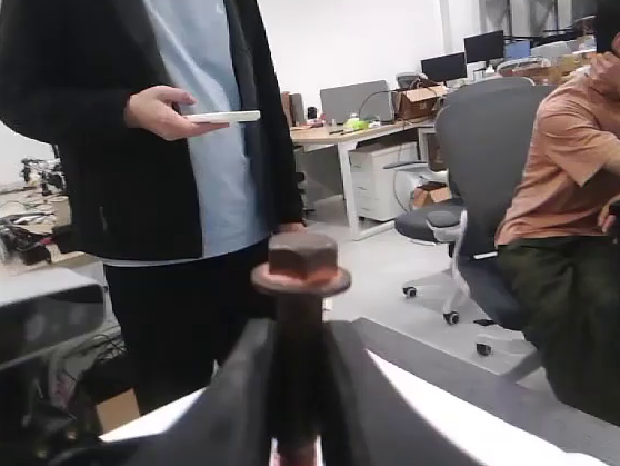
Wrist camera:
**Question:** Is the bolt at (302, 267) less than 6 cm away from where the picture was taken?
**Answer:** No

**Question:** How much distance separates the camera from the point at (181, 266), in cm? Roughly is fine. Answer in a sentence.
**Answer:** The camera is separated from the point at (181, 266) by 106 cm.

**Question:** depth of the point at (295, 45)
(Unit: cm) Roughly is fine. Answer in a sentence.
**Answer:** Relative to the camera, the point at (295, 45) sits at a depth of 457 cm.

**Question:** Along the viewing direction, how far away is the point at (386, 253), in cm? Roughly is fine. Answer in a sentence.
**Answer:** From the viewpoint of this photo, the point at (386, 253) is 334 cm away.

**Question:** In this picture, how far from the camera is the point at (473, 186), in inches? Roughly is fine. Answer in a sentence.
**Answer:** The point at (473, 186) sits 71 in from the camera.

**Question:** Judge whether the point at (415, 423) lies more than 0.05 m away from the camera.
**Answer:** Yes

